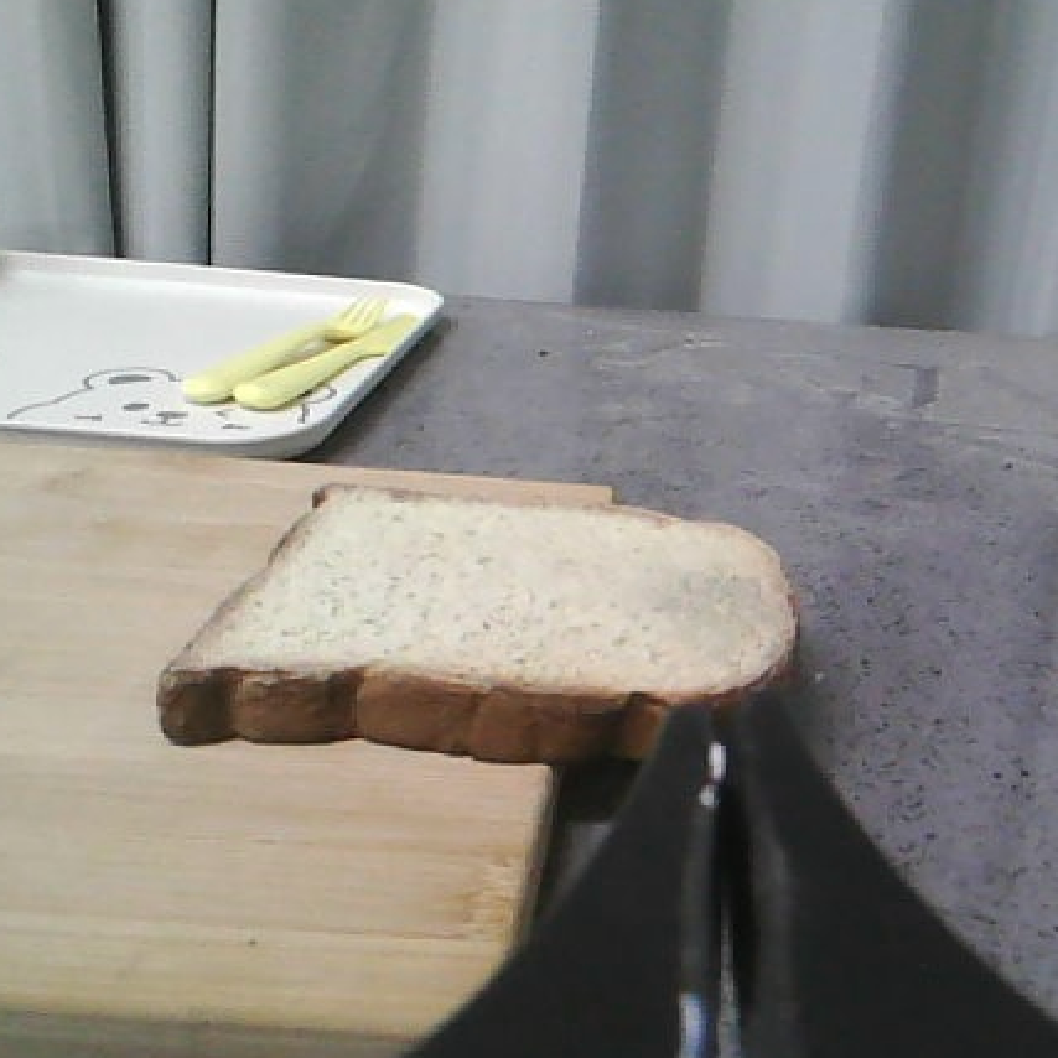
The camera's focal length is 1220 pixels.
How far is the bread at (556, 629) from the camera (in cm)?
29.0
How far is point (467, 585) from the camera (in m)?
0.311
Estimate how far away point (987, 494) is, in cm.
49.2
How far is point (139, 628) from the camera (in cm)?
31.1
